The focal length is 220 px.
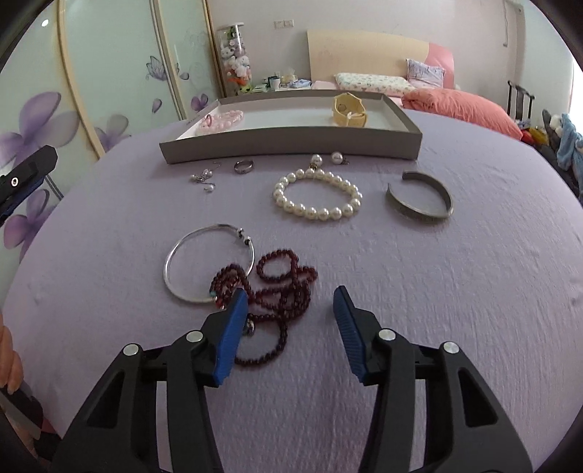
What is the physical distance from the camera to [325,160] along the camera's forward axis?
222mm

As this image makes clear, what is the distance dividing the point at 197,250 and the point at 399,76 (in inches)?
90.14

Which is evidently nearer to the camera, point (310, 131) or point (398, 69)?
point (310, 131)

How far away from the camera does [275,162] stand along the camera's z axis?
8.99 inches

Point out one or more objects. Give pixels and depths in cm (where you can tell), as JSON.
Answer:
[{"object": "yellow bangle", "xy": [349, 107]}, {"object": "dark red bead necklace", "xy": [281, 291]}, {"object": "pearl bracelet", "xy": [317, 197]}, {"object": "silver bangle", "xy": [208, 266]}, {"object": "dark metal cuff", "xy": [419, 200], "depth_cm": 17.1}, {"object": "purple-covered table", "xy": [437, 291], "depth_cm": 11.7}]

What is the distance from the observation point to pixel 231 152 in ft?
0.79

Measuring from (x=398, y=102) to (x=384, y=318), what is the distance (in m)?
1.67

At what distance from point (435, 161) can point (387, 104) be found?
6.32 inches

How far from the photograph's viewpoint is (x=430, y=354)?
0.07m

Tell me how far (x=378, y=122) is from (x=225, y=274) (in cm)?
30.2

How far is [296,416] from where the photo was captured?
83 mm

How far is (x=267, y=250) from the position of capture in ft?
0.50

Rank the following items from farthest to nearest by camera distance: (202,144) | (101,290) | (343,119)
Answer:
(343,119), (202,144), (101,290)

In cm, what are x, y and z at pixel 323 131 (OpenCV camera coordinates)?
(3.2, -10.5, 20.7)

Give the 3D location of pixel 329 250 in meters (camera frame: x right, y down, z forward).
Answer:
(0.025, 0.009, 0.147)

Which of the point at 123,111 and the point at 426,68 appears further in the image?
the point at 426,68

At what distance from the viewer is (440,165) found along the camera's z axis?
0.682ft

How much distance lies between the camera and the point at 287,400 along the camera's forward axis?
0.09 metres
